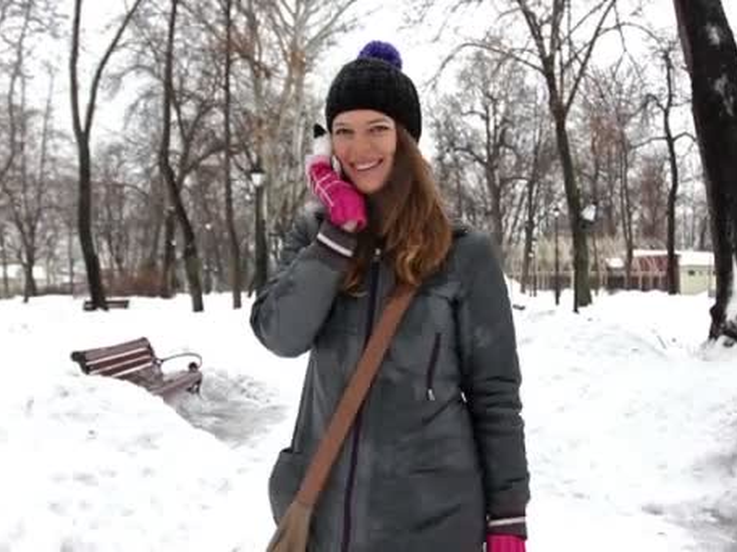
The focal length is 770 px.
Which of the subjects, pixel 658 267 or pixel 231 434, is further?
pixel 658 267

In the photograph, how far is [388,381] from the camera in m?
1.71

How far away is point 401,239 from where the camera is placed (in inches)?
69.1

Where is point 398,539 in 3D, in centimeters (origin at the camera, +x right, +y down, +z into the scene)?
(7, 57, 167)

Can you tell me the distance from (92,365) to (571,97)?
13856mm

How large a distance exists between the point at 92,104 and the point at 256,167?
460 cm

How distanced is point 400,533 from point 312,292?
554 mm

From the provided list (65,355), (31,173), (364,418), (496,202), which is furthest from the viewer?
(31,173)

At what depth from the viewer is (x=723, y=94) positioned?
8.34m

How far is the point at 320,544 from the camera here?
1739 millimetres

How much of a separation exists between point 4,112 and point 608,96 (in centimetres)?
2725

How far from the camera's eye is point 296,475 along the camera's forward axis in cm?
179

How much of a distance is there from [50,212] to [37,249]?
8.89 meters

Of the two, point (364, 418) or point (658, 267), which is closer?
point (364, 418)

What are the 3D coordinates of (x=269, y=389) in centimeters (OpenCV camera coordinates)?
(-130, 150, 1025)

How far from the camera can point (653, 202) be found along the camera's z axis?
144 feet

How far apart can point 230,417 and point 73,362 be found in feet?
6.10

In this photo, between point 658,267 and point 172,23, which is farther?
point 658,267

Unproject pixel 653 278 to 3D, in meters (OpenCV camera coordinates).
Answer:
(20.37, 0.17, 54.29)

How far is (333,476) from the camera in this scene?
1714 millimetres

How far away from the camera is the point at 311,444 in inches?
71.1

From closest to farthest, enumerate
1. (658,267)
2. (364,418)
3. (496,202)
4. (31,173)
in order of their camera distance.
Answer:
1. (364,418)
2. (496,202)
3. (31,173)
4. (658,267)

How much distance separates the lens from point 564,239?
198 ft
